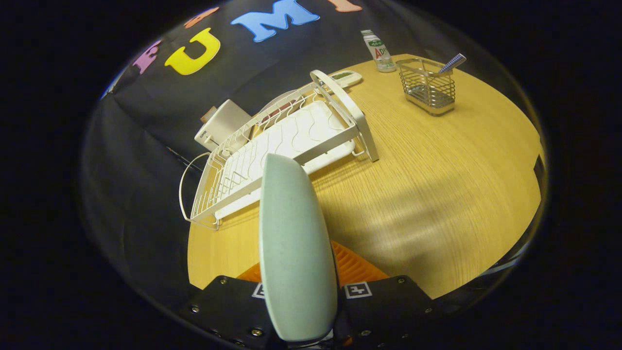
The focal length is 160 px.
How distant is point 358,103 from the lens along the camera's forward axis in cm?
31.2

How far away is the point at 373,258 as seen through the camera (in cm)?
13.6

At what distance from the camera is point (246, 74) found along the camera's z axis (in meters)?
0.53

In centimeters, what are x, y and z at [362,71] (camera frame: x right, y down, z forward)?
(17.0, -45.3, 42.2)

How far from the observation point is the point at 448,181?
0.450ft

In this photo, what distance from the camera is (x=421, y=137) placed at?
189 mm

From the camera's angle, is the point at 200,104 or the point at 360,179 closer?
the point at 360,179

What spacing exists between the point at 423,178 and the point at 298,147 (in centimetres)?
23.3

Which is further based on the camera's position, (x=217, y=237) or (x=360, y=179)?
(x=217, y=237)

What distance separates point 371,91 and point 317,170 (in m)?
0.29

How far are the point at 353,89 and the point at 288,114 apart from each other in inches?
7.90

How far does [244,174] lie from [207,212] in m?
0.15

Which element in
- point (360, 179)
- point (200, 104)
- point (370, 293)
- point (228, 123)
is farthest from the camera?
point (200, 104)

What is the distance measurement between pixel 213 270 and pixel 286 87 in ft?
2.83

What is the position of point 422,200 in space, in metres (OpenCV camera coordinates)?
(0.117, 0.024, 0.145)

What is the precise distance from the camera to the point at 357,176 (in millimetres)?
209

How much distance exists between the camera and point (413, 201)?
15.0 cm

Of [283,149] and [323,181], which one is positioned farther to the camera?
[283,149]

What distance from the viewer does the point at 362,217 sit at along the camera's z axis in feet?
0.56

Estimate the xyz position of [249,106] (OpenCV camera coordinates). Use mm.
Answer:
(-339, -439, 677)

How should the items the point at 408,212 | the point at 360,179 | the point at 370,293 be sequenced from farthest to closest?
the point at 360,179 → the point at 408,212 → the point at 370,293

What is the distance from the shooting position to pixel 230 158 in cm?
44.4

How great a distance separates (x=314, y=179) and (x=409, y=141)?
0.16 metres
